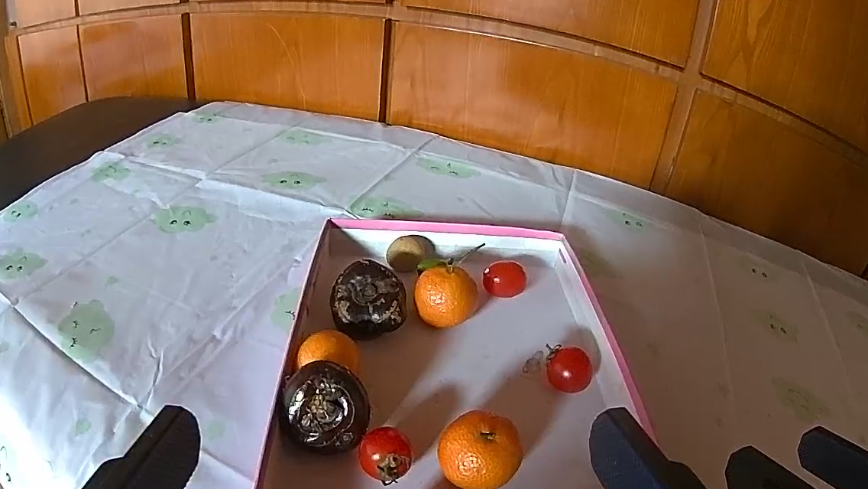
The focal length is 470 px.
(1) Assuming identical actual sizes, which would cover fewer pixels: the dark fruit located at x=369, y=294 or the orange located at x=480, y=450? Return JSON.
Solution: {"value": "the dark fruit"}
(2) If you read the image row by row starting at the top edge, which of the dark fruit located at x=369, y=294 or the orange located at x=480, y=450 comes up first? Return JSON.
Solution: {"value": "the dark fruit"}
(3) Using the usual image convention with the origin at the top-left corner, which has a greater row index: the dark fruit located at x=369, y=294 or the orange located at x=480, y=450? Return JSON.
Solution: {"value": "the orange"}
